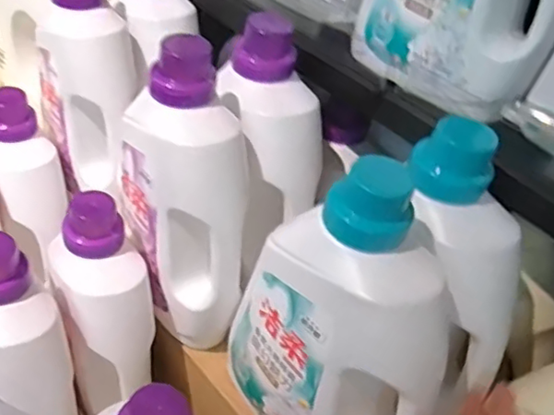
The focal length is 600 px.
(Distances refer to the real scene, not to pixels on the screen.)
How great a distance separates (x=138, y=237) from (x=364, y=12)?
1.124 ft

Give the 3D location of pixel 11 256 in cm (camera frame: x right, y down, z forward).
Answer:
(-25.9, 4.7, 54.8)

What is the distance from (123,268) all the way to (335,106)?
345 millimetres

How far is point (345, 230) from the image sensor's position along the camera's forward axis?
1.663ft

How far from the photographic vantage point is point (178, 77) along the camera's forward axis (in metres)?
0.60

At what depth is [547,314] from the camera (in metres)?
0.66

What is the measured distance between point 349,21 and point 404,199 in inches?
11.28

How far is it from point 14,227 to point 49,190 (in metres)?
0.07

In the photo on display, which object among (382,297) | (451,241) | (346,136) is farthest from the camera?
(346,136)

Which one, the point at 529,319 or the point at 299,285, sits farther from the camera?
the point at 529,319

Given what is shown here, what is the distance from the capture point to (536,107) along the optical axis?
576 mm

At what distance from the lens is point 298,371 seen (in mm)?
550

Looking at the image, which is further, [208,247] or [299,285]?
[208,247]

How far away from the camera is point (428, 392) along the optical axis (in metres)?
0.51

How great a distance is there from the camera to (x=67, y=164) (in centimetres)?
81.4

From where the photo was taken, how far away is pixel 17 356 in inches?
21.53

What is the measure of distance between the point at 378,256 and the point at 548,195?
235 millimetres

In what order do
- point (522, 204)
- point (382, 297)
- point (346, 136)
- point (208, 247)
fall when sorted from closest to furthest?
point (382, 297)
point (208, 247)
point (522, 204)
point (346, 136)

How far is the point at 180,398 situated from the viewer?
0.45m

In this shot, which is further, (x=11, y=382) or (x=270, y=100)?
(x=270, y=100)

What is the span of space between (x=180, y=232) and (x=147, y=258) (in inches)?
2.86

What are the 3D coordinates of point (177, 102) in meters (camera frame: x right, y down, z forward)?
(-0.102, -0.105, 0.606)

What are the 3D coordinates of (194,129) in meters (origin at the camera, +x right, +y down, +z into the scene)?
(-0.083, -0.075, 0.587)
